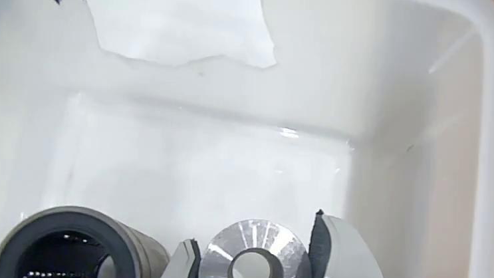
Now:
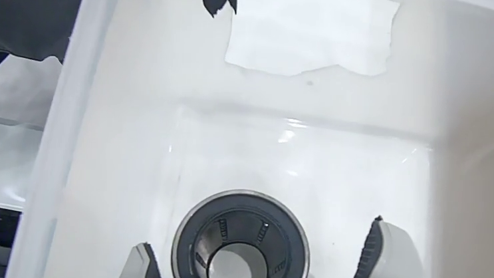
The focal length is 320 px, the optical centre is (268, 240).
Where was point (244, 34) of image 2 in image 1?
[111, 21]
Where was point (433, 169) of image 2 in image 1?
[356, 170]
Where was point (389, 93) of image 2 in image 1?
[292, 86]
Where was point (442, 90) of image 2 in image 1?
[350, 84]
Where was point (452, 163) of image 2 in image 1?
[373, 164]
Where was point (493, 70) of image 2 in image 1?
[399, 62]
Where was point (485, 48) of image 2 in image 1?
[381, 37]
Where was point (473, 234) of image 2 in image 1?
[378, 248]
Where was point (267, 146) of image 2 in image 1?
[171, 142]
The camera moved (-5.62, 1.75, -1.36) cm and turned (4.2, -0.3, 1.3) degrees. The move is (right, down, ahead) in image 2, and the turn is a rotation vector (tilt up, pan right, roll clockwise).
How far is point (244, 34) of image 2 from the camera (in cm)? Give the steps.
In image 1: (111, 21)
Lens distortion: too large to triangulate
Depth by eye ≈ 14.8 cm
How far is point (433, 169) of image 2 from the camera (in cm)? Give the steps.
In image 1: (356, 170)
Lens distortion: small
Without the rotation = (356, 170) rotated by (-4.2, 0.3, -1.3) degrees = (355, 192)
Disparity in x = 355 − 433 = -78 px
Pixels from centre = 355 − 268 = 87 px
Depth = (focal length × move right − pixels from centre × move ahead) ÷ disparity = (320 × (-5.62) − 87 × (-1.36)) ÷ (-78) = (-1798.4 − (-118.32)) ÷ (-78) = -1680.08 ÷ (-78) = 21.5 cm
